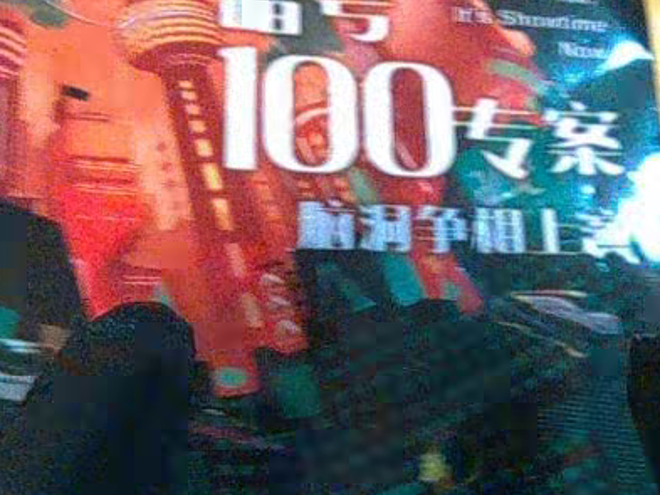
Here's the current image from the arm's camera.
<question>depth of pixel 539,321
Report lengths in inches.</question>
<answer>Estimated at 4.5 inches.</answer>
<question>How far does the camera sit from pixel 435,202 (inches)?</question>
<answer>4.6 inches, roughly.</answer>
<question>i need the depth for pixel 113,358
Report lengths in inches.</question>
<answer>Depth: 3.1 inches.</answer>
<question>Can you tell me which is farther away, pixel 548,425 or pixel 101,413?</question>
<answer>Pixel 548,425 lies farther out.</answer>
